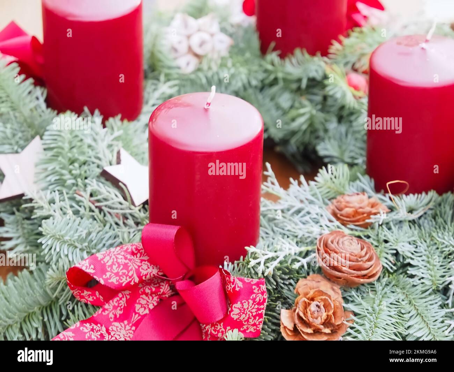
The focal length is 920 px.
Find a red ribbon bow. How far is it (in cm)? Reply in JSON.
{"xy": [157, 294], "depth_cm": 45.4}
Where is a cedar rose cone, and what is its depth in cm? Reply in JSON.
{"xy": [315, 312], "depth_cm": 44.4}
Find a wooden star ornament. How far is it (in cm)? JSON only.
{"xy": [129, 176], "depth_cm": 50.9}
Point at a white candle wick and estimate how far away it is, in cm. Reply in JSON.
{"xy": [429, 35], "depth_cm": 49.8}
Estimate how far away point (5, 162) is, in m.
0.52
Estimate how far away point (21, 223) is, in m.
0.51
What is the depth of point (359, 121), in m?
0.56
